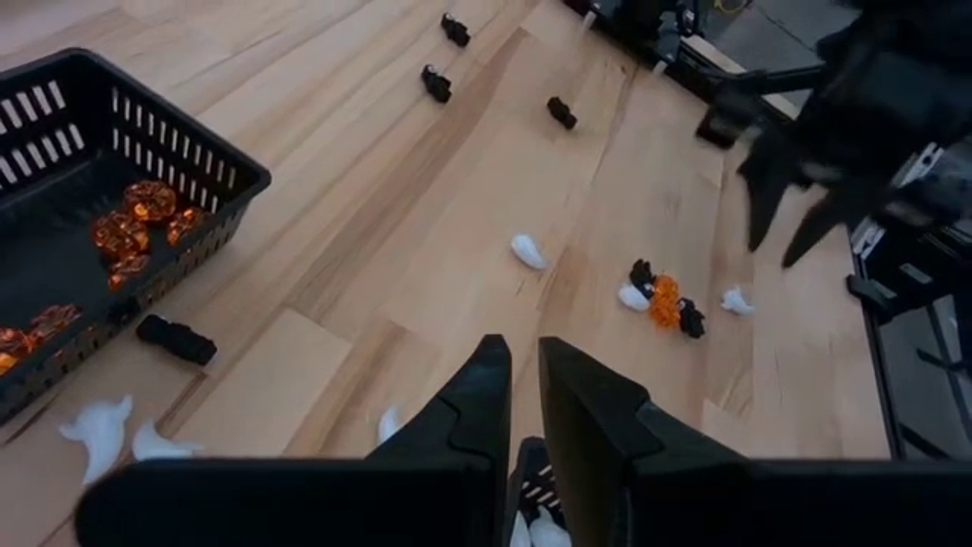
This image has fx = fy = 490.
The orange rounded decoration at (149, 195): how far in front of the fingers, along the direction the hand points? About 15.7 cm along the axis.
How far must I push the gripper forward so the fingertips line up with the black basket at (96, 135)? 16.9 cm along the approach axis.
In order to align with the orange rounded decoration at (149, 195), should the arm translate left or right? I'm going with left.
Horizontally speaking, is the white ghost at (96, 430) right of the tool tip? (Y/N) N
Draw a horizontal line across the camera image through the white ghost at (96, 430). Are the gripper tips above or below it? In the camera image, the gripper tips are above the white ghost at (96, 430).
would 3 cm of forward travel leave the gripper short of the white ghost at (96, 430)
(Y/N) Y
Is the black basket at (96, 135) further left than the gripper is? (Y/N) Y
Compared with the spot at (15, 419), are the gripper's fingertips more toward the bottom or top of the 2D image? The gripper's fingertips are closer to the top edge than the spot at (15, 419).
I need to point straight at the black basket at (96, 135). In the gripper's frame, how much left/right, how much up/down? It's 21.8 cm to the left and 3.8 cm up in the gripper's frame.
